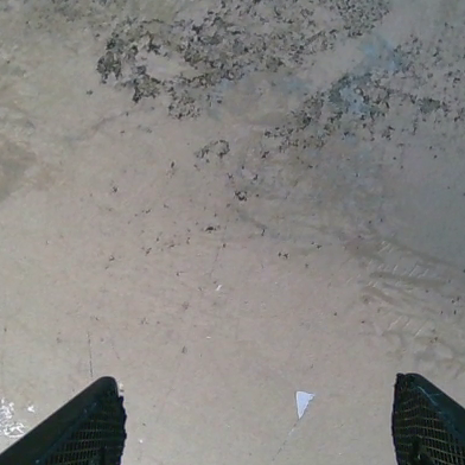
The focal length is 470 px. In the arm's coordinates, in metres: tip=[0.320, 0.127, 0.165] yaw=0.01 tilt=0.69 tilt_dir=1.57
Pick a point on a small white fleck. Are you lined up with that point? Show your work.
Small white fleck: pixel (304, 402)
Where the gripper would land if lowered vertically: (258, 363)
Error right in the picture ≈ 0.025 m
Error up in the picture ≈ -0.021 m
Picture right, in the arm's axes = (cos(yaw), sin(yaw)) = (cos(0.01), sin(0.01)) = (1.000, 0.010)
Picture up, in the arm's axes = (-sin(yaw), cos(yaw)) = (-0.010, 1.000)
Move = error right × picture right + error up × picture up = 0.025 × (1.000, 0.010) + (-0.021) × (-0.010, 1.000) = (0.025, -0.021) m
Target = tip + move = (0.320, 0.127) + (0.025, -0.021) = (0.345, 0.106) m
Distance to move = √(0.025² + (-0.021)²) = 0.033 m
Lined up (within 0.02 m)? 0.033 ≥ 0.02, so no
